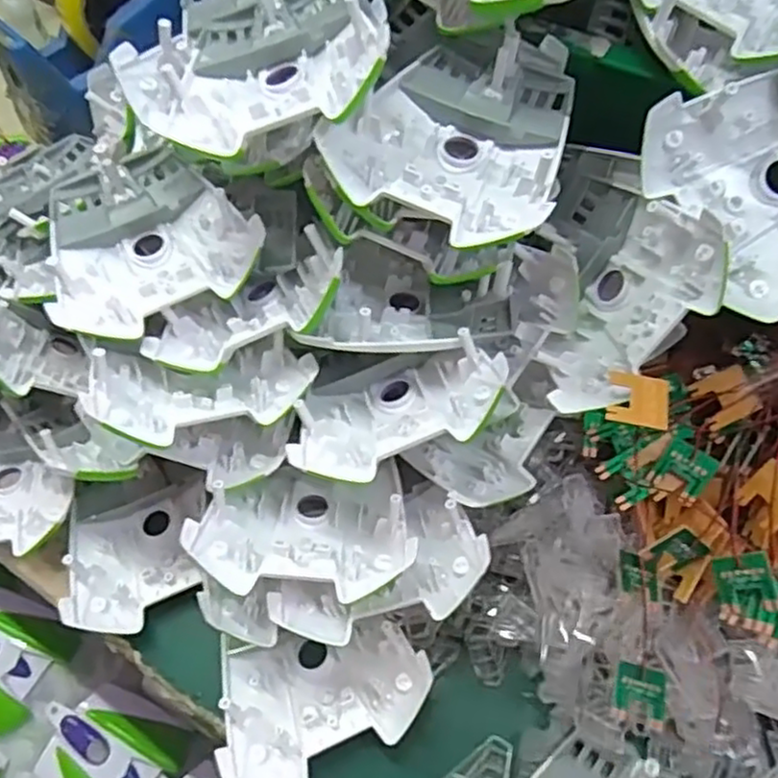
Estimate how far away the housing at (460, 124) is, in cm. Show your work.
Edges: (314, 136), (567, 136)
True span ~ 11.3 cm
Span in the image = 567 - 314 = 253 px
Focal length ~ 690 px
Distance = focal length * true span / span in the image = 690 * 11.3 / 253 = 30.8 cm
